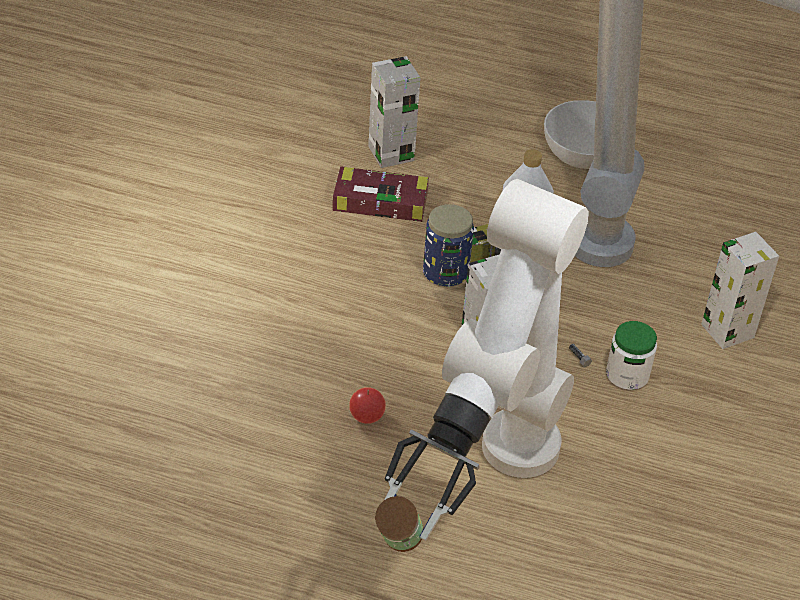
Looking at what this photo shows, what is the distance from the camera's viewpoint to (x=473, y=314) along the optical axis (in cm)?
268.7

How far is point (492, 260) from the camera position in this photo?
104.45 inches

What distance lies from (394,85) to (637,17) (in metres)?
0.555

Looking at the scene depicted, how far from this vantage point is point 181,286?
9.199 ft

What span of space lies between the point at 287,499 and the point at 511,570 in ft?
1.230

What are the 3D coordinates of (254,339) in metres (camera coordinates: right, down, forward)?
(-0.256, 0.070, 2.719)

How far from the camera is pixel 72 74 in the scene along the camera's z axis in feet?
10.611

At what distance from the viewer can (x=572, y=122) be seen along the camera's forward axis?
3.156 meters

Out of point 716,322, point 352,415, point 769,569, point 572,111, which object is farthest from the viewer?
point 572,111

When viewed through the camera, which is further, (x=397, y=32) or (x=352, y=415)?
(x=397, y=32)

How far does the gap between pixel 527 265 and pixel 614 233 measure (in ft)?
2.584

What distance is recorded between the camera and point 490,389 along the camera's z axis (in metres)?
2.172

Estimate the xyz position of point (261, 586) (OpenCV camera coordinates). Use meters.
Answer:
(-0.211, 0.437, 2.353)

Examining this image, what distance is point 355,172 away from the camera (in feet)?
9.827

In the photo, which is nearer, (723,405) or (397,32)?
(723,405)

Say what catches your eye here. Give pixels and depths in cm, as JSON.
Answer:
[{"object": "jar", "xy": [448, 245], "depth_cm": 275.8}]

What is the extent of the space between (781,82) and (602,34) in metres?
0.894

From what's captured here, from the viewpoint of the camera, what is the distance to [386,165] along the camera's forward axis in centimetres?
306.8
